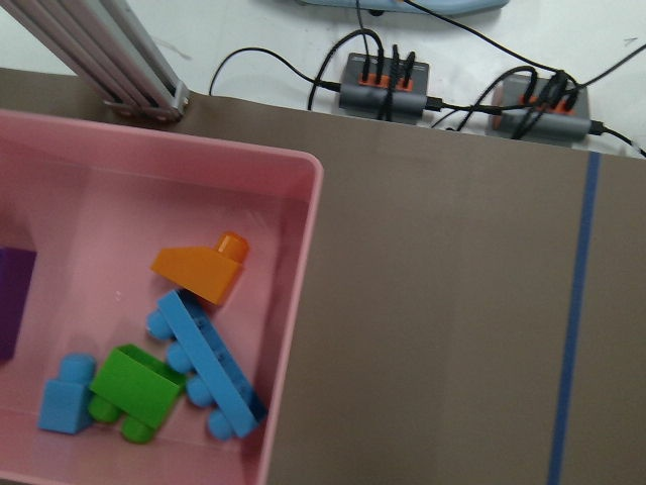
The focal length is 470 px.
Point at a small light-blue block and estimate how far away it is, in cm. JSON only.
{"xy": [66, 399], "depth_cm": 37.0}
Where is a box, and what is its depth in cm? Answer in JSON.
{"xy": [97, 196], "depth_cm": 41.9}
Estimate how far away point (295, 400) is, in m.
0.391
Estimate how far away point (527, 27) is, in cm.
54.4
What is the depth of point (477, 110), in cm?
50.4
